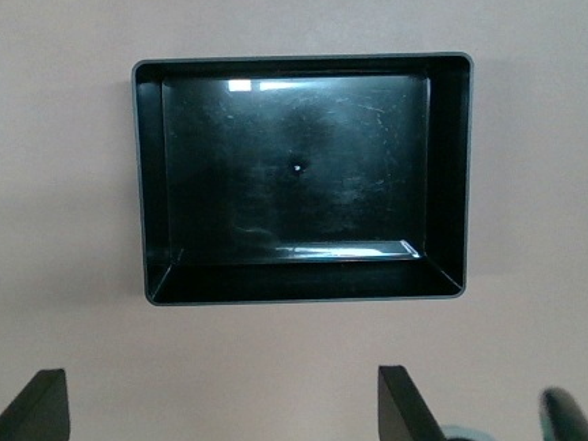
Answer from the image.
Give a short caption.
Empty black bin seen from above
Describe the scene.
An empty, shiny black rectangular bin sits on a plain pale beige surface, seen from above. Light reflects off its scuffed inside. Dark gripper fingers show along the bottom edge, and a dark rounded shape is partly visible at the lower right.
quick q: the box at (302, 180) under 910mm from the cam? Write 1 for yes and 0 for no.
1
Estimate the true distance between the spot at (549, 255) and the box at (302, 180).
approx. 309mm
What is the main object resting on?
The black bin is resting on a plain beige surface.
